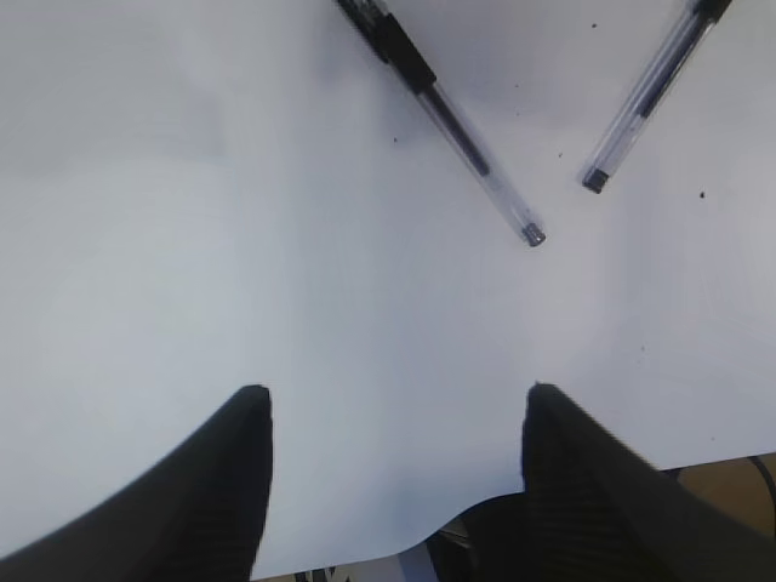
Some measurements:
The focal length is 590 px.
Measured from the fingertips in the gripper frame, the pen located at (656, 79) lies 110 millimetres right, 57 millimetres up and 167 millimetres forward.
